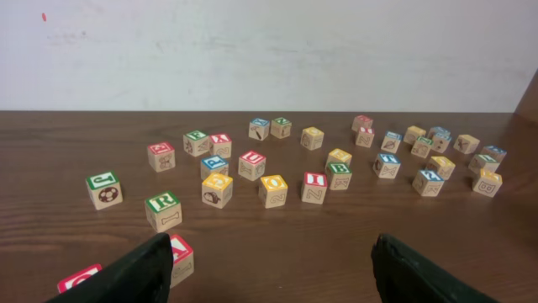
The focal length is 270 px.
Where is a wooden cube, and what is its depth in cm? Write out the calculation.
Position in the image: (103, 185)
Endpoints: (99, 174), (110, 205)
Size in the image = √((110 - 99)² + (205 - 174)²) = 33 px
True size ≈ 4.0 cm
Distance from the camera = focal length × true size / size in the image = 270 × 4.0 / 33 = 32.7 cm
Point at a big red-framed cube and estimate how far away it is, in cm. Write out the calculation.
Position in the image: (250, 169)
Endpoints: (245, 178), (257, 153)
Size in the image = √((257 - 245)² + (178 - 153)²) = 28 px
True size ≈ 4.0 cm
Distance from the camera = focal length × true size / size in the image = 270 × 4.0 / 28 = 38.6 cm
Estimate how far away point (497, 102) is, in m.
0.842
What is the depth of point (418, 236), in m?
0.349
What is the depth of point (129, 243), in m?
0.290
